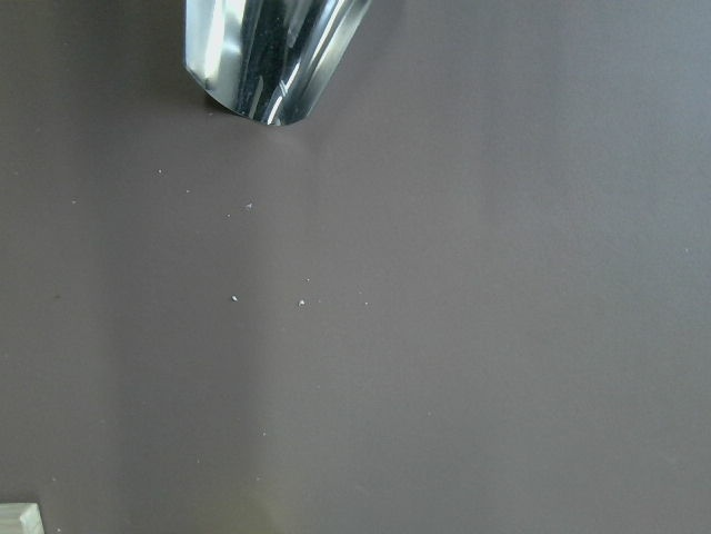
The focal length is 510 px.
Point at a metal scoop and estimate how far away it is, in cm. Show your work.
Position in the image: (271, 57)
Edge pixels: (184, 62), (339, 62)
Apparent span = 339 − 184 = 155 px
Actual span ≈ 8.0 cm
Depth = focal length × actual span / apparent span = 510 × 8.0 / 155 = 26.3 cm
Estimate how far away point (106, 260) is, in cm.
30.2
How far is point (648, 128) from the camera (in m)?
0.280
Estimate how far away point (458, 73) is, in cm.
27.7
